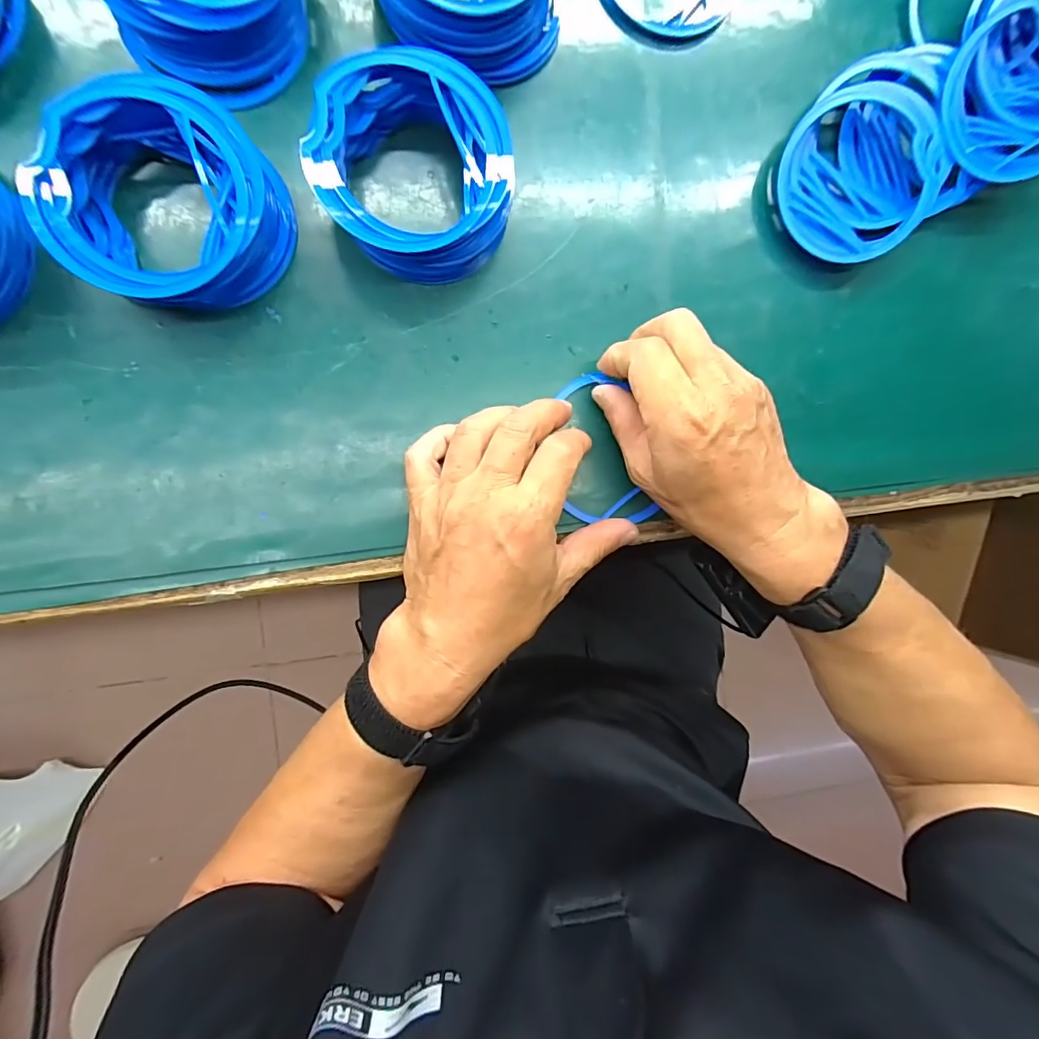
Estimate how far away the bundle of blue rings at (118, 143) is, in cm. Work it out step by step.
Edge pixels: (17, 192), (288, 192)
Physical span ≈ 13.6 cm
Span in the image = 288 - 17 = 271 px
Focal length ≈ 500 px
Distance = focal length * physical span / span in the image = 500 * 13.6 / 271 = 25.1 cm
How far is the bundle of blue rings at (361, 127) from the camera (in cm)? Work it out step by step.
Edge pixels: (406, 46), (407, 280)
Physical span ≈ 12.5 cm
Span in the image = sqrt((407 - 406)^2 + (280 - 46)^2) = 234 px
Distance = focal length * physical span / span in the image = 500 * 12.5 / 234 = 26.7 cm
